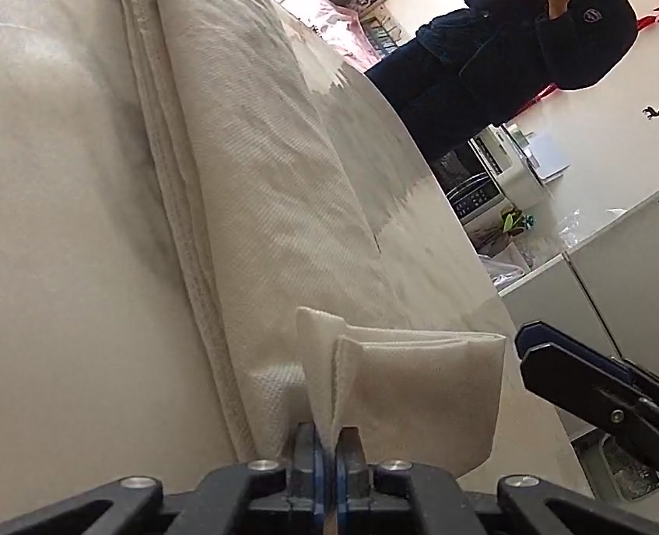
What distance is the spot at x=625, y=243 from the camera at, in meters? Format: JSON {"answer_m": 1.641}
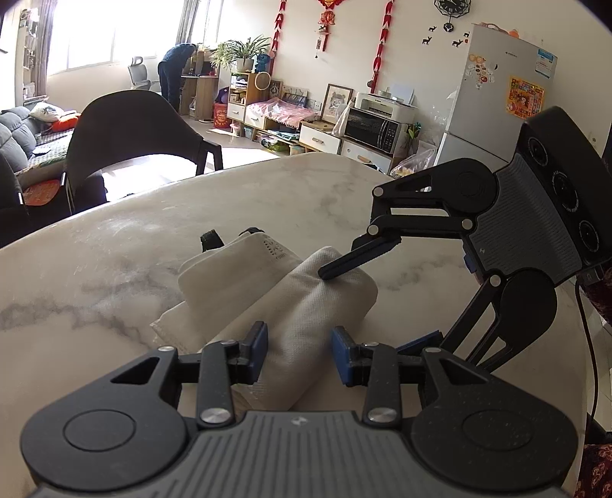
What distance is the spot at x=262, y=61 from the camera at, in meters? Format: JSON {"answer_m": 2.704}
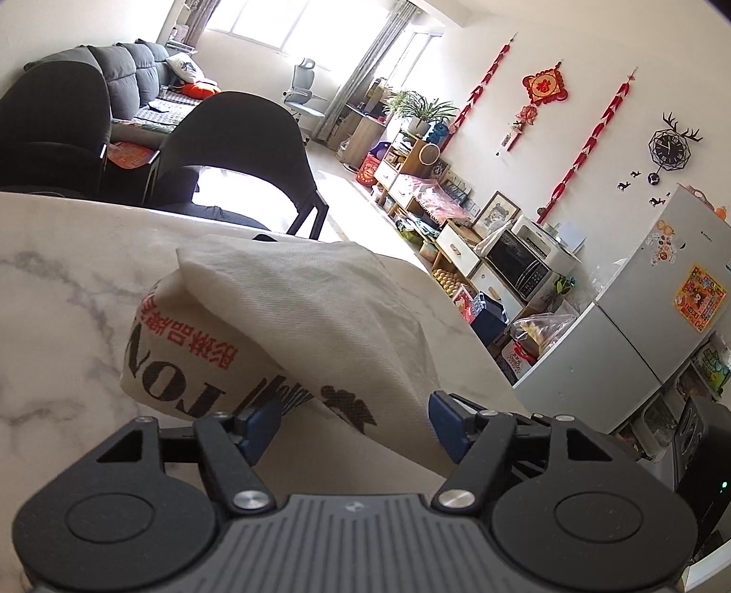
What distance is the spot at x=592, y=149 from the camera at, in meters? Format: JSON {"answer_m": 1.957}
